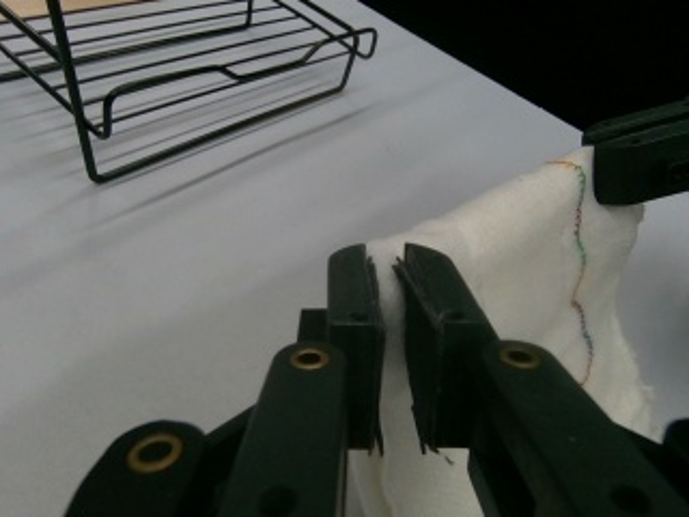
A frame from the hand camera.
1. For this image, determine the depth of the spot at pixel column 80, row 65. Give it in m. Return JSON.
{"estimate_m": 0.293}
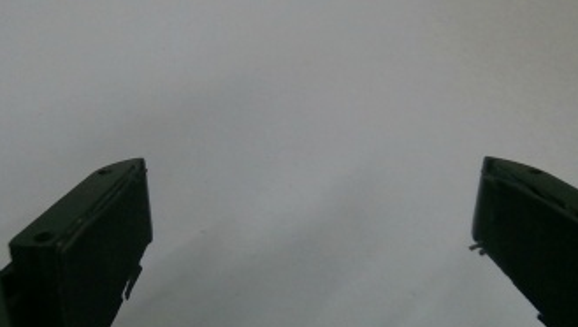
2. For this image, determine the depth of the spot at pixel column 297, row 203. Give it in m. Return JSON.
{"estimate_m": 0.141}
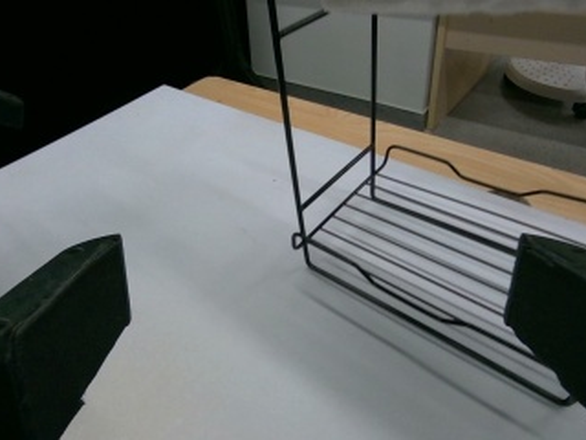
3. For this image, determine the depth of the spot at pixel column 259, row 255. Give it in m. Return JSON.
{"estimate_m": 0.361}
